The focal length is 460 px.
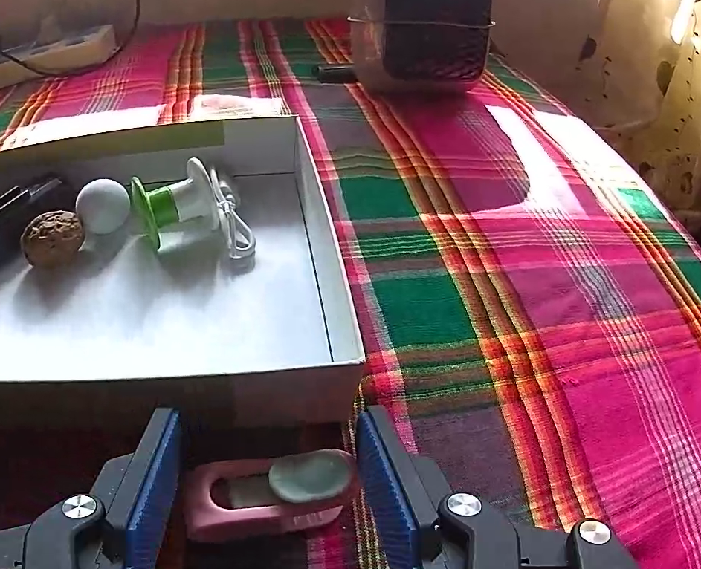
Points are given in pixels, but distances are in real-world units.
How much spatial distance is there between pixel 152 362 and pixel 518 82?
437mm

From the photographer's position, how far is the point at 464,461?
0.474 ft

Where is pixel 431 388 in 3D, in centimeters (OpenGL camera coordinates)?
(3.0, -3.7, -16.2)

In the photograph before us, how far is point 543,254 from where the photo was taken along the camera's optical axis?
0.224m

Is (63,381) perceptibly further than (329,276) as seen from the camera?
No

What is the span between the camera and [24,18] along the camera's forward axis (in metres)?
0.381

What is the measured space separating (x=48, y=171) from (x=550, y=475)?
0.891 feet

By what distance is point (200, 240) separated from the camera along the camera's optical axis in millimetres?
198

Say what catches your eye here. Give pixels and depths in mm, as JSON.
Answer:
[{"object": "pale green button", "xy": [313, 477], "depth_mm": 114}, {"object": "small heater", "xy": [422, 16], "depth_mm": 287}, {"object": "power strip", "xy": [6, 67], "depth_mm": 325}, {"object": "box", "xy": [62, 393], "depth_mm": 108}]

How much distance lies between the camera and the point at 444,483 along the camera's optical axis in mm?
89

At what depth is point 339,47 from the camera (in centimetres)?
42.1

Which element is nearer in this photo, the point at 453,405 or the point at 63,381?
the point at 63,381

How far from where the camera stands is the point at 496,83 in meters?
0.404

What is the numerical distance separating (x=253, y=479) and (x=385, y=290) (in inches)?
4.02

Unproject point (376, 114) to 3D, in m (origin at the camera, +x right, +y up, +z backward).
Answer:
(0.022, 0.120, -0.309)

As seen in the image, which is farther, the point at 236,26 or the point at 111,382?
the point at 236,26

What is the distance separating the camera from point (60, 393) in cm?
10.8

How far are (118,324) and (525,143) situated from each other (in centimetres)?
29.7
